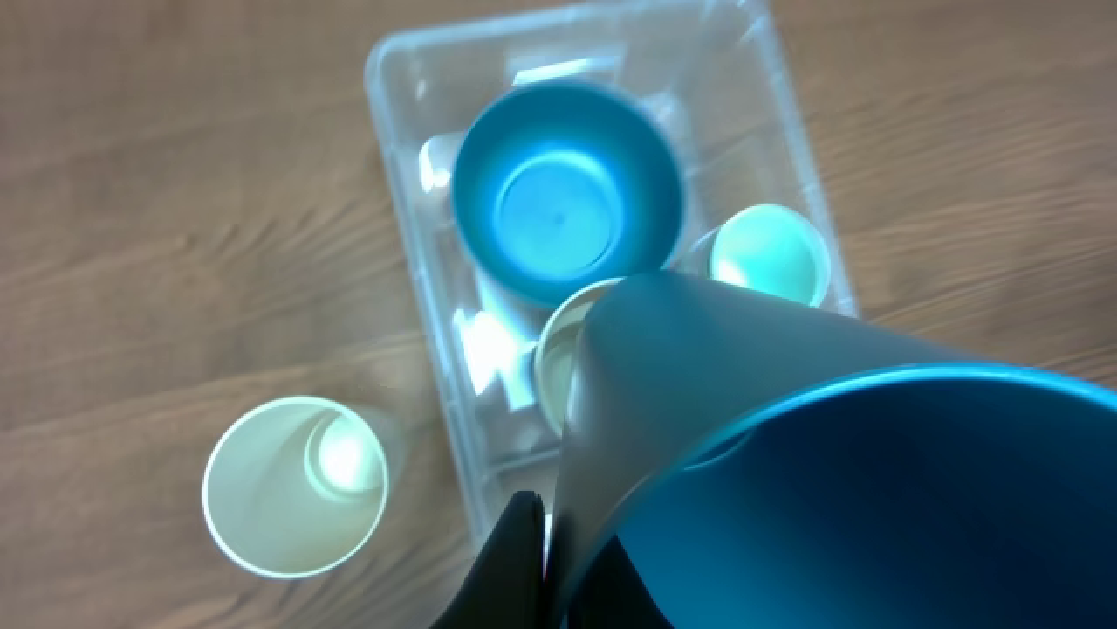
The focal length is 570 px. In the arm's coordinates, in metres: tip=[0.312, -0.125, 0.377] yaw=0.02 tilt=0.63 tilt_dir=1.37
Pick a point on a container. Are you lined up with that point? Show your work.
Container: at (685, 53)
Spot straight below the gripper: (486, 428)
Offset right in the picture ≈ 0.141 m
Offset up in the picture ≈ 0.289 m
Picture right, in the arm's axes = (cos(yaw), sin(yaw)) = (cos(0.02), sin(0.02)) = (1.000, 0.020)
Picture up, in the arm's axes = (-sin(yaw), cos(yaw)) = (-0.020, 1.000)
Move = offset right × picture right + offset up × picture up = 0.141 × (1.000, 0.020) + 0.289 × (-0.020, 1.000) = (0.135, 0.292) m
Target = tip + move = (0.312, -0.125) + (0.135, 0.292) = (0.447, 0.167) m
Distance to move = √(0.135² + 0.292²) = 0.322 m
Lined up (within 0.02 m)? 0.322 ≥ 0.02, so no
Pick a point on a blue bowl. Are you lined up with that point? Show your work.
Blue bowl: at (568, 180)
Spot straight below the gripper: (486, 428)
Offset right in the picture ≈ 0.059 m
Offset up in the picture ≈ 0.201 m
Picture right, in the arm's axes = (cos(yaw), sin(yaw)) = (cos(0.02), sin(0.02)) = (1.000, 0.020)
Picture up, in the arm's axes = (-sin(yaw), cos(yaw)) = (-0.020, 1.000)
Move = offset right × picture right + offset up × picture up = 0.059 × (1.000, 0.020) + 0.201 × (-0.020, 1.000) = (0.055, 0.202) m
Target = tip + move = (0.312, -0.125) + (0.055, 0.202) = (0.367, 0.077) m
Distance to move = √(0.055² + 0.202²) = 0.209 m
Lined up (within 0.02 m)? 0.209 ≥ 0.02, so no
